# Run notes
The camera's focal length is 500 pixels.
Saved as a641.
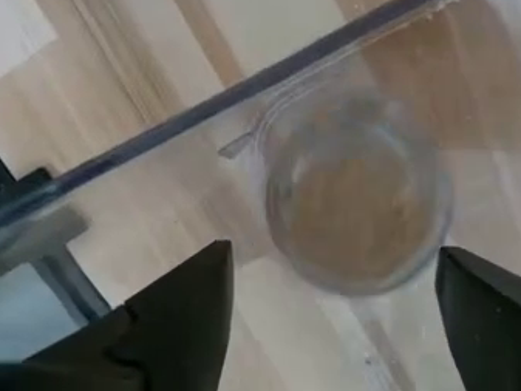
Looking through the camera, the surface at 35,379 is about 3.9 cm away.
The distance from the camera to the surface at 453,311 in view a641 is 9.5 cm.
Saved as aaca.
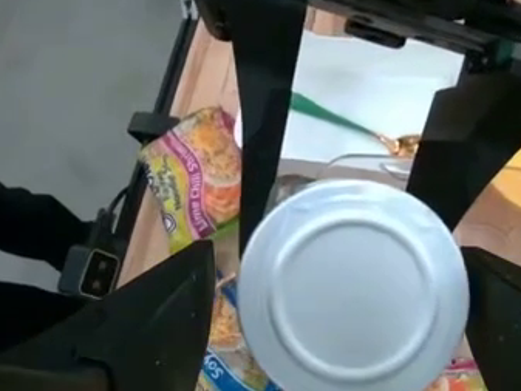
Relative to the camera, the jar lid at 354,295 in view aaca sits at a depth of 9.4 cm.
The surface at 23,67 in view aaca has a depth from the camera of 185.8 cm.
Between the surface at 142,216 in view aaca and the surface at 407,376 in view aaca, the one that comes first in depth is the surface at 407,376 in view aaca.
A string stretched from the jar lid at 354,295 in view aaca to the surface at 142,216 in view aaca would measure 46.0 cm.
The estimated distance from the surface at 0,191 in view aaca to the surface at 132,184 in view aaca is 54.9 cm.
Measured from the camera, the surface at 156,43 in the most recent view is 171.8 cm away.
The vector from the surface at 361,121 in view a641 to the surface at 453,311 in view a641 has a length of 7.5 cm.
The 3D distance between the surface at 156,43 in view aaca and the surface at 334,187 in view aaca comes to 174.1 cm.
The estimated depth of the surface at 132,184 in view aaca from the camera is 54.9 cm.
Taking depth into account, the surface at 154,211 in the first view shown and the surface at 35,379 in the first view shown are 15.3 cm apart.
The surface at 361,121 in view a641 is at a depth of 15.4 cm.
